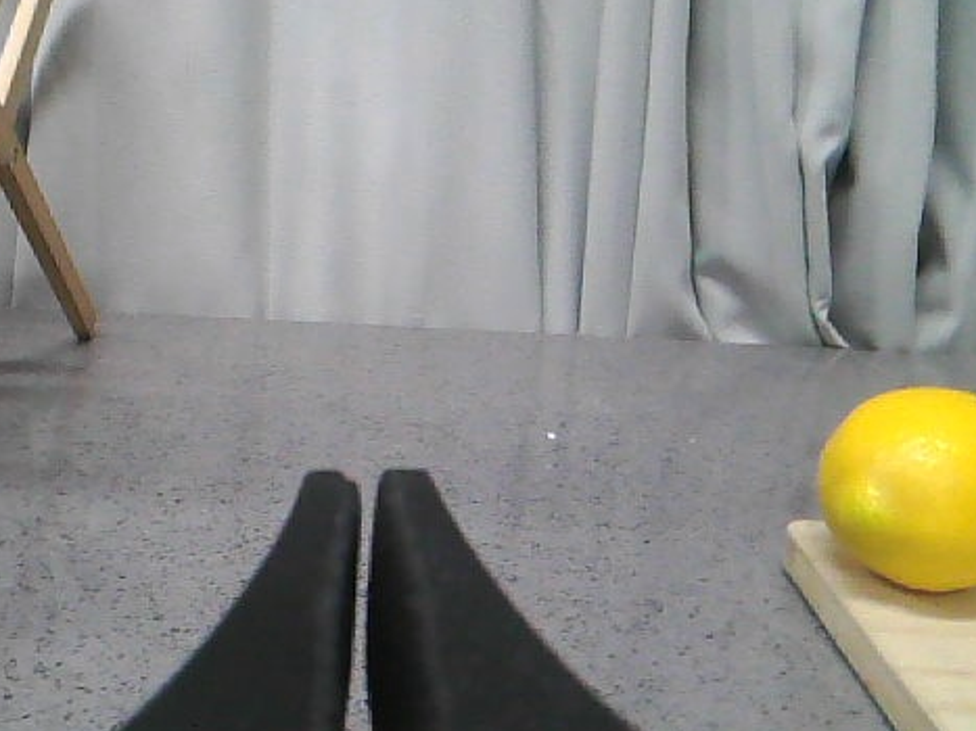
Q1. does the gripper need to shift left to line up with the lemon at (x=931, y=491)
Write 1 for yes and 0 for no.
A1. 0

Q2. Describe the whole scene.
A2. Two dark gripper fingers reach over a speckled grey surface from the bottom of the view. A round yellow fruit sits on a light wooden board at the right edge, and part of an angled wooden frame stands at the upper left. A pale grey-blue curtain hangs across the background.

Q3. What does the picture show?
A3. A robot gripper points across a speckled grey surface, with a yellow fruit on a wooden board at the right and a pale curtain behind.

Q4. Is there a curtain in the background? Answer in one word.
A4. Yes

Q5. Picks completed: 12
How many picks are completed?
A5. 12 picks

